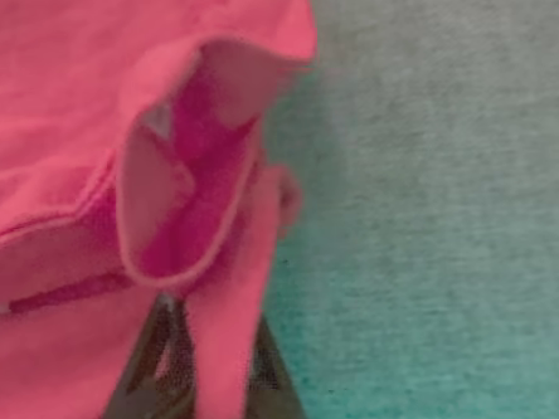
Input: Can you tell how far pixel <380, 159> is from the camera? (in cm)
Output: Estimated at 11.2 cm.
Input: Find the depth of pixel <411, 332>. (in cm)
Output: Roughly 10.0 cm from the viewpoint.
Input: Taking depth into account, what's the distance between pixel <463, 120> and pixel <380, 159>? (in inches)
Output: They're about 0.6 in apart.
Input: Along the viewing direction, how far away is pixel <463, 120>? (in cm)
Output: Somewhere near 11.4 cm.
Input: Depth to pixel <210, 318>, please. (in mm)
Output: About 82 mm from the camera.
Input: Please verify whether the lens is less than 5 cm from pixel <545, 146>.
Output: No
